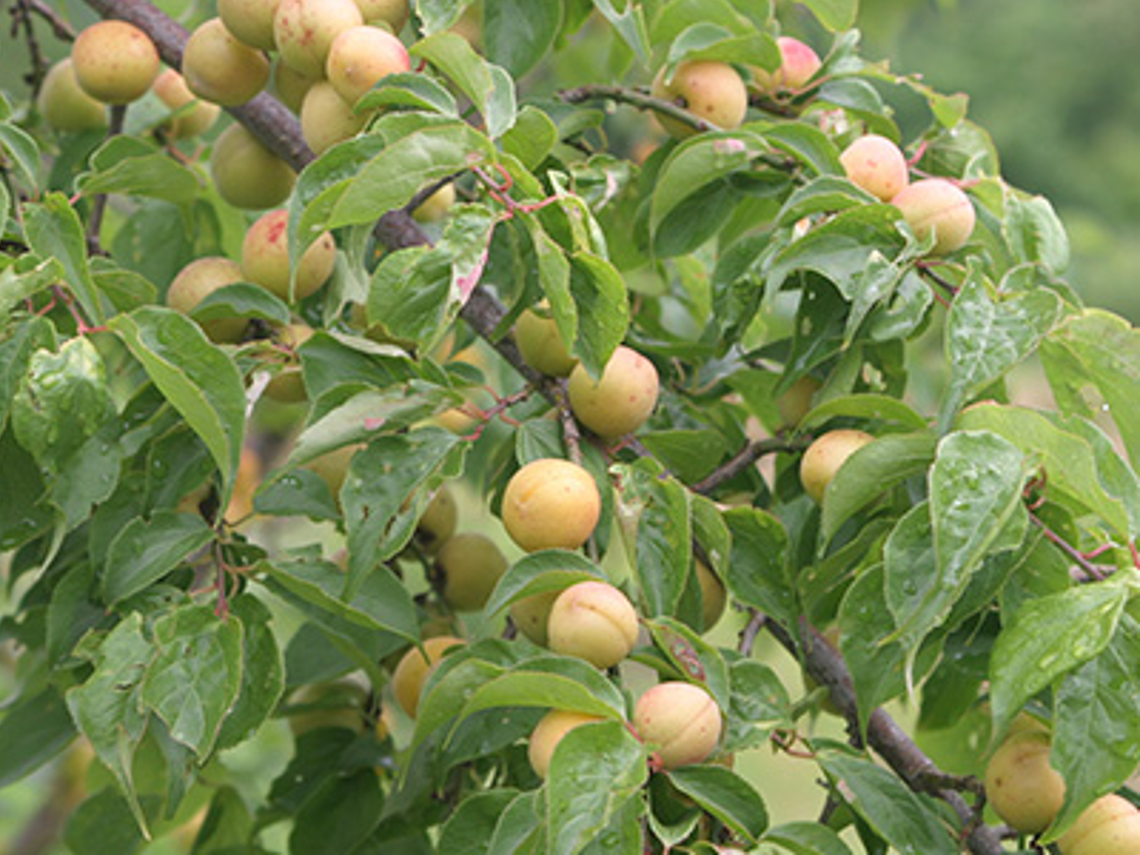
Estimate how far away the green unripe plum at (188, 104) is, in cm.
225.9
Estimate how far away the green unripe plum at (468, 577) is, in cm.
214.3
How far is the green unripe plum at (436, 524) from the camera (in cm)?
216.5
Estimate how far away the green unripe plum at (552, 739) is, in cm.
194.3
